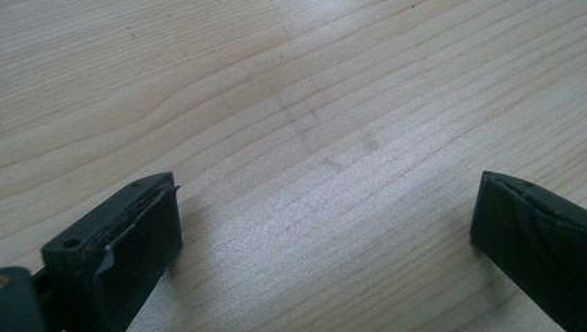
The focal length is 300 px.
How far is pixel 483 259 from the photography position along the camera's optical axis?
0.095 m

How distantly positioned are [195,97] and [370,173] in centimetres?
7.5

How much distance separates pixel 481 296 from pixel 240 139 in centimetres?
9.5

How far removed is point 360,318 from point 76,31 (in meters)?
0.168

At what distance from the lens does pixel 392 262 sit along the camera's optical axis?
9.5 centimetres

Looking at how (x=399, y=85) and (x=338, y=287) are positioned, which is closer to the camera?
(x=338, y=287)

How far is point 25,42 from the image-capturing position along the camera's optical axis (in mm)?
134

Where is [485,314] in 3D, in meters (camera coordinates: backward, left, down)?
(-0.089, -0.057, 0.044)

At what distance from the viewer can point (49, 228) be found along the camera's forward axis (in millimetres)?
101

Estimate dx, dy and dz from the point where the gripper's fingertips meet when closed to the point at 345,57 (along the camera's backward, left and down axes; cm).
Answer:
(-1.5, -1.2, -5.4)

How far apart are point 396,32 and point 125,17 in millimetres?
126

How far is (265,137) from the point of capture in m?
0.113

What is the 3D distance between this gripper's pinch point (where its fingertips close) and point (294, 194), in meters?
0.013

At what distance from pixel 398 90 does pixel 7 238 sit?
15.0 centimetres

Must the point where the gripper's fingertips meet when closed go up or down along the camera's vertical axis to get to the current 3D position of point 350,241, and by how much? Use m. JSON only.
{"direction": "down", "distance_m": 0.017}

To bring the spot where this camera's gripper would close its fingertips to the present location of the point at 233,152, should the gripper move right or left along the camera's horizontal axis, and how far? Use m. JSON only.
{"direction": "left", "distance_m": 0.032}

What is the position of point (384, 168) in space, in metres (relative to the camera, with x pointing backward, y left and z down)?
(-0.108, -0.032, 0.001)

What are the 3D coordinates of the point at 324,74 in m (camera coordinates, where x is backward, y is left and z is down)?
(-0.125, -0.013, -0.038)

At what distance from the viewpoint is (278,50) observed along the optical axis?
0.429 ft

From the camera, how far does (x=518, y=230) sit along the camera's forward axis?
70 millimetres

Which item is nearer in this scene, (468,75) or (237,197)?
(237,197)

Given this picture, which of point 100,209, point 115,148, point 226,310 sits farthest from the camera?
point 115,148

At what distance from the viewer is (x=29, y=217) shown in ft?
0.336

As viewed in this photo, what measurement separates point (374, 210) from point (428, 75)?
6.4cm

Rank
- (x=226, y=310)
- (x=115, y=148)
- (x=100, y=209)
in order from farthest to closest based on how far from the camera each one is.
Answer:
(x=115, y=148) > (x=226, y=310) > (x=100, y=209)

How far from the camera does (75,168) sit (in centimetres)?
11.0

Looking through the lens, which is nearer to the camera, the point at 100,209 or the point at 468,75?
the point at 100,209
